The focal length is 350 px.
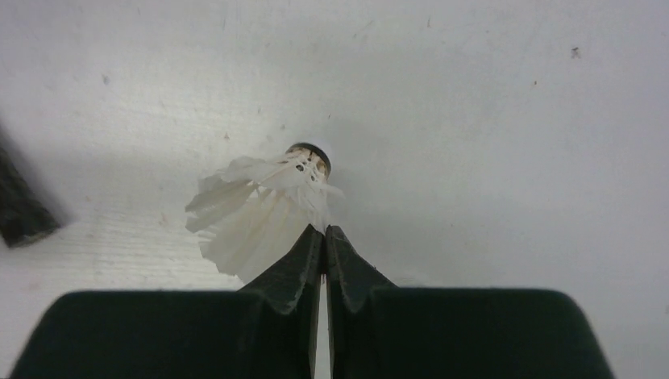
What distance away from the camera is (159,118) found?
25.6 cm

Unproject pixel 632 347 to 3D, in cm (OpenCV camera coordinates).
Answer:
(28.7, 15.2, 33.8)

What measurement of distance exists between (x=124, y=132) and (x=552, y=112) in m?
0.358

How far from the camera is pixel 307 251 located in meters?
0.107

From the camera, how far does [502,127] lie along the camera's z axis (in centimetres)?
30.7

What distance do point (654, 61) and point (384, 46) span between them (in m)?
0.268

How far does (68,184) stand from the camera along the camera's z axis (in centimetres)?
24.6

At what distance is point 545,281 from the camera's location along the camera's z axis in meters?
0.319

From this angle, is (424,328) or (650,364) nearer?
(424,328)

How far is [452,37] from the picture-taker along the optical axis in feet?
0.973

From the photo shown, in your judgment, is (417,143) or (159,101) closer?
(159,101)

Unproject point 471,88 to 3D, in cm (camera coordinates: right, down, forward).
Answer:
(11.8, -8.7, 30.1)

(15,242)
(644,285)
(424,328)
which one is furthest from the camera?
(644,285)

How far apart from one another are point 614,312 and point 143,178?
0.434 meters

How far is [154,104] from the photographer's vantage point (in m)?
0.255

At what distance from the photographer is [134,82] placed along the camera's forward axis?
0.252 m

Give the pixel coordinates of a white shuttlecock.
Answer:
(260, 209)

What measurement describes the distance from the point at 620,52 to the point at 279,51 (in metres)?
0.316
